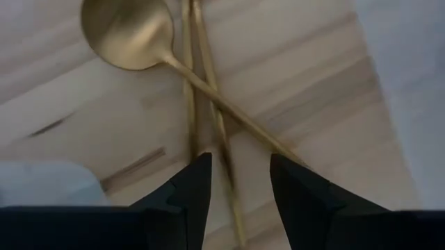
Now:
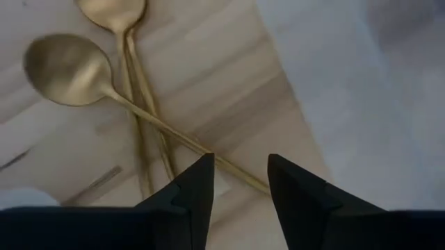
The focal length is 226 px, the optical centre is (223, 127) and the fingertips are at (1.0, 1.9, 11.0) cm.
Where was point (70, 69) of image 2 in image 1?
[128, 23]
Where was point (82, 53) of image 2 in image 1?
[143, 6]
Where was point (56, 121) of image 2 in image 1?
[104, 86]
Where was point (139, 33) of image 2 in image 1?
out of view
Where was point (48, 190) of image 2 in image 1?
[86, 165]
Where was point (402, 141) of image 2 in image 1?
out of view
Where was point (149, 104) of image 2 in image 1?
[210, 80]
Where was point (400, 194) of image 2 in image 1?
out of view
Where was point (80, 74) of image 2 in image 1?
[138, 32]
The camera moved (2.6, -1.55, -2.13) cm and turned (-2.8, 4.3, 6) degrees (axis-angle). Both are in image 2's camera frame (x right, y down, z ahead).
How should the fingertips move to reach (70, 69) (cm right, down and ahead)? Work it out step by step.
In image 1: (128, 23)
Lens distortion: small
With the camera's turn undone = (128, 23) rotated by (2.8, -4.3, -6) degrees = (93, 17)
Parallax in y = 17 − 69 = -52 px
Pixels from centre = 17 − 127 = -110 px
Depth = (focal length × move down − pixels from centre × move ahead) / parallax = (226 × (-1.55) − (-110) × (-2.13)) / (-52) = (-350.3 − 234.3) / (-52) = -584.6 / (-52) = 11.2 cm
Right of the camera = (x − centre x) × depth / focal length = (70 − 223) × 11.2 / 226 = -7.6 cm
Down from the camera = (y − centre y) × depth / focal length = (69 − 127) × 11.2 / 226 = -2.9 cm
From the fingertips = (right, down, depth) − fingertips = (-7.6, -2.9, 11.2) − (1.0, 1.9, 11.0) = (-8.6, -4.8, 0.2) cm
Would closing now pinch that exact spot? no
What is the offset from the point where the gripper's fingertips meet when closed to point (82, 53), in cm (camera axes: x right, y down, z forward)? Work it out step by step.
In image 1: (143, 6)
Lens distortion: small
With the camera's turn undone = (143, 6) rotated by (2.8, -4.3, -6) degrees = (107, -2)
Parallax in y = -2 − 53 = -55 px
Pixels from centre = -2 − 127 = -129 px
Depth = (focal length × move down − pixels from centre × move ahead) / parallax = (226 × (-1.55) − (-129) × (-2.13)) / (-55) = (-350.3 − 274.77) / (-55) = -625.07 / (-55) = 11.4 cm
Right of the camera = (x − centre x) × depth / focal length = (82 − 223) × 11.4 / 226 = -7.1 cm
Down from the camera = (y − centre y) × depth / focal length = (53 − 127) × 11.4 / 226 = -3.7 cm
From the fingertips = (right, down, depth) − fingertips = (-7.1, -3.7, 11.4) − (1.0, 1.9, 11.0) = (-8.1, -5.6, 0.4) cm
Would closing now pinch that exact spot? no
